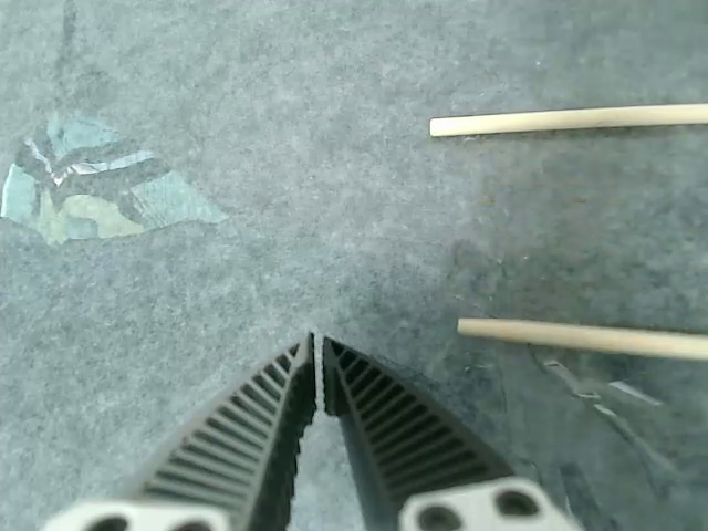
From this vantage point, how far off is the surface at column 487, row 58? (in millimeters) 169
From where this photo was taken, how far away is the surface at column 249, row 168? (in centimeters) 17.8
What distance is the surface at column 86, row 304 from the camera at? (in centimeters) 18.0
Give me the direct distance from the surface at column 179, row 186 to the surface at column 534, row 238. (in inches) 4.9
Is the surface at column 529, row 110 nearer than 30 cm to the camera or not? Yes
